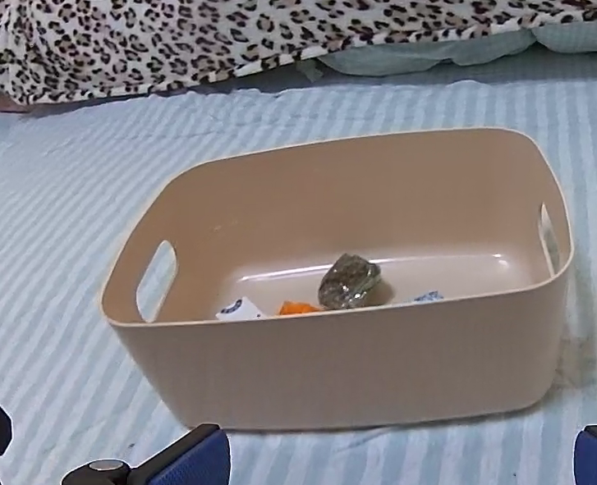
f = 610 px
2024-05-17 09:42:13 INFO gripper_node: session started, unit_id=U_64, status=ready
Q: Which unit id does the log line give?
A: The unit id in the log is U_64.
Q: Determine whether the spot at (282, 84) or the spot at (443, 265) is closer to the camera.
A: the spot at (443, 265)
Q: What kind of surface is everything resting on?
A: Light blue striped bedding
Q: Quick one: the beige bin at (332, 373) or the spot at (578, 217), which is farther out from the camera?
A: the spot at (578, 217)
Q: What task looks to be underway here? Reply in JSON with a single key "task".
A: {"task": "picking up or placing small items in a container"}
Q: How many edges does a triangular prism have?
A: 9 edges
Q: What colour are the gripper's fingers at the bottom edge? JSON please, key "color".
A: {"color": "dark blue and black"}
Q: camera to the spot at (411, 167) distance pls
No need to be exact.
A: 48 cm
